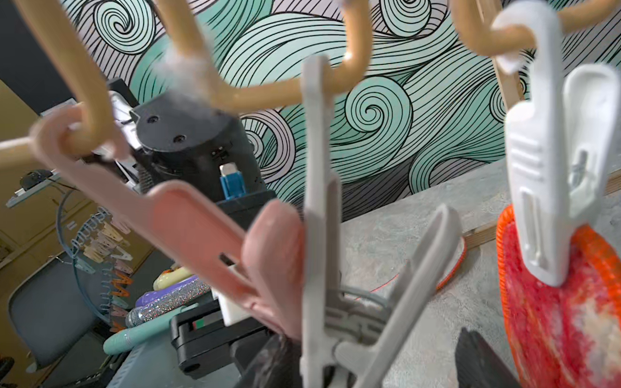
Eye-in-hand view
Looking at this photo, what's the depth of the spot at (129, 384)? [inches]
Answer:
30 inches
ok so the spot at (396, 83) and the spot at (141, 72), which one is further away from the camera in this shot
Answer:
the spot at (141, 72)
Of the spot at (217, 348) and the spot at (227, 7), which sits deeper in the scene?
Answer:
the spot at (227, 7)
